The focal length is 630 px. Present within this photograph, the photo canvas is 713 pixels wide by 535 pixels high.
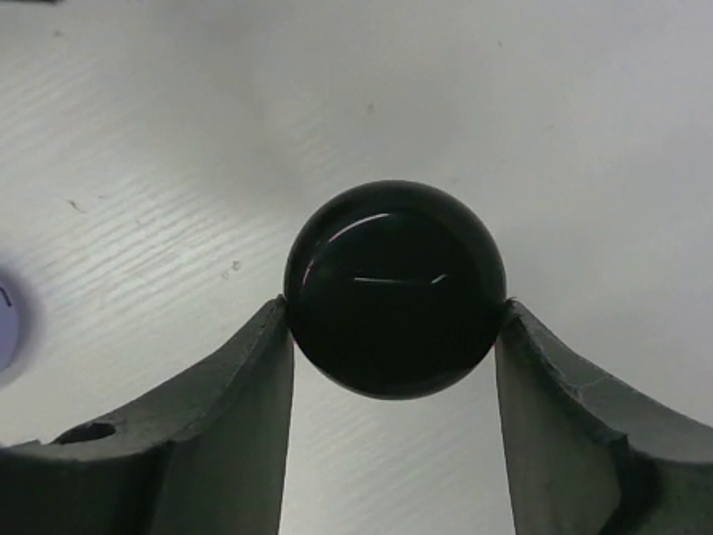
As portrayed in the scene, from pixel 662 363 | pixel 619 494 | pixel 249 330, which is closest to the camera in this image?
pixel 619 494

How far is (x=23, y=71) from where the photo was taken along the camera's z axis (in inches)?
9.94

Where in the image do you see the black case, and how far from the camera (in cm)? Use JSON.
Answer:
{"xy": [394, 264], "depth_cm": 12.7}

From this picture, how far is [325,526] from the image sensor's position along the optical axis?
0.795ft

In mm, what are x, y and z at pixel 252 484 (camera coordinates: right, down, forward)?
(-15, 32, 97)

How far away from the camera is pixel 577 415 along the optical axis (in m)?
0.079

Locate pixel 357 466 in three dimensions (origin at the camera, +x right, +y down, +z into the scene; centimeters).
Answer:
(0.1, 7.6, 24.2)

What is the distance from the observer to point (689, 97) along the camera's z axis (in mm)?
239

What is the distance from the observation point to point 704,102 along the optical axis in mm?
239

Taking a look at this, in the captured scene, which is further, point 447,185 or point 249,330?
point 447,185

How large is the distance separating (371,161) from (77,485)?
206mm

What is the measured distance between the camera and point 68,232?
25.0 centimetres

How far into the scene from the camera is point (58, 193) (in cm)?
25.1

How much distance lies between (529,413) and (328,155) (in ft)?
0.534

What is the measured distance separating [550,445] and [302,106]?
0.187 m

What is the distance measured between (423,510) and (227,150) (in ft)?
0.517

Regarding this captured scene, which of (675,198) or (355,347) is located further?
(675,198)

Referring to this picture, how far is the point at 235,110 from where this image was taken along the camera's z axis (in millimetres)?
248
